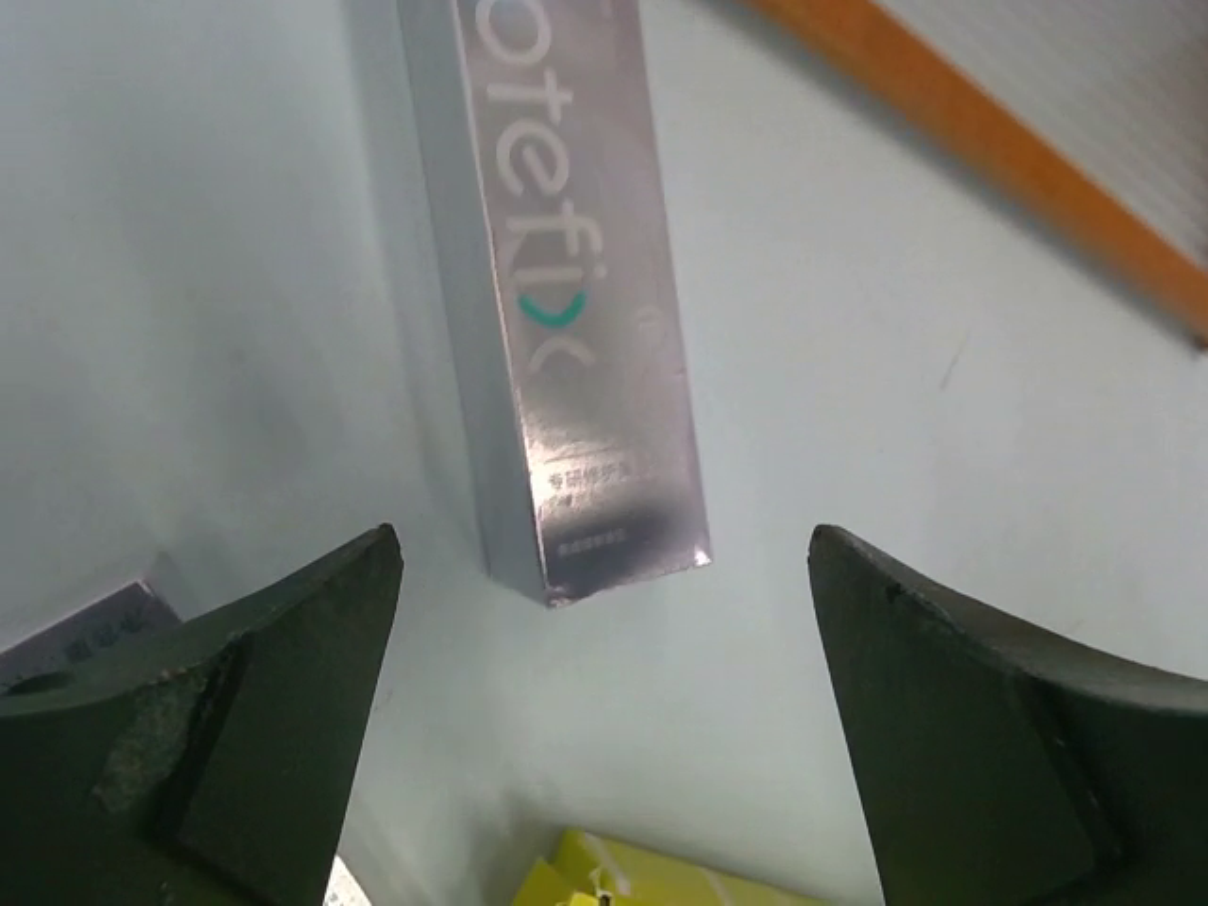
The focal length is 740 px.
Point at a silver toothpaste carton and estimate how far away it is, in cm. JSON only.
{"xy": [531, 85], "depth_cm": 15.8}
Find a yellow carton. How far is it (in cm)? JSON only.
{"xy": [593, 872], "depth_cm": 17.7}
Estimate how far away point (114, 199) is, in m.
0.150
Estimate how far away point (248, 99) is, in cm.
16.1
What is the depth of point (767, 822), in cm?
23.2
